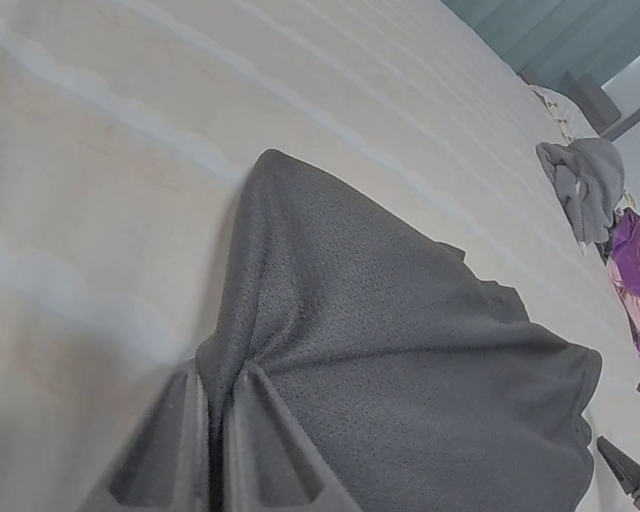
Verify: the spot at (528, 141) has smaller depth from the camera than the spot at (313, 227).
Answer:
No
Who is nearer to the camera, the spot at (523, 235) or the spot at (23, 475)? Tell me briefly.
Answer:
The spot at (23, 475) is in front.
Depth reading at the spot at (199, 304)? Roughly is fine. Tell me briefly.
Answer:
Somewhere near 115 mm.
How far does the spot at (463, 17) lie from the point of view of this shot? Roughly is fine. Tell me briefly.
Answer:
Roughly 1361 mm.
